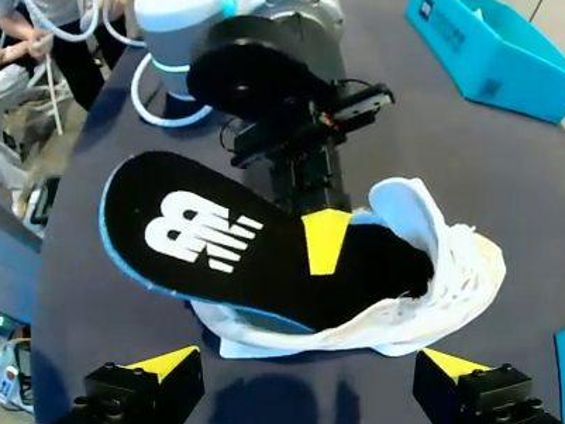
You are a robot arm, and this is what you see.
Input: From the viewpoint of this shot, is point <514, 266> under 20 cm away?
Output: No
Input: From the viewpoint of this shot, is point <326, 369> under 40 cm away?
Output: Yes
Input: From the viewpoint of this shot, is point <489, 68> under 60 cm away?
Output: Yes
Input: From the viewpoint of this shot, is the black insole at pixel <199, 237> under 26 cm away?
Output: Yes
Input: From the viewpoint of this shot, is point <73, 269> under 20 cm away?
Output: No
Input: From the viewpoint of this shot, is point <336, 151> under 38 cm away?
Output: Yes
